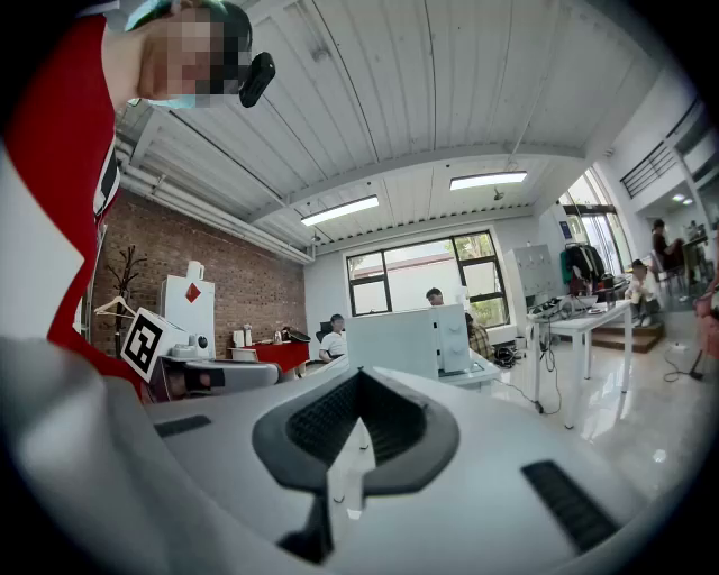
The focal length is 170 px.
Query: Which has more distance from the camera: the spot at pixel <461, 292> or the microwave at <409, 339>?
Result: spot at pixel <461, 292>
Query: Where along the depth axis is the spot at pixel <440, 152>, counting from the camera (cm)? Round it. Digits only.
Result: 164
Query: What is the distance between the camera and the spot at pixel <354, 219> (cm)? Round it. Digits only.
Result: 316
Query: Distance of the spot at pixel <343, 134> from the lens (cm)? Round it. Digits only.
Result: 145
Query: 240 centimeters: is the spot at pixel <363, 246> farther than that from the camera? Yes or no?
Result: Yes
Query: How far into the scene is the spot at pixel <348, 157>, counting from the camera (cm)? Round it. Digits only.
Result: 177
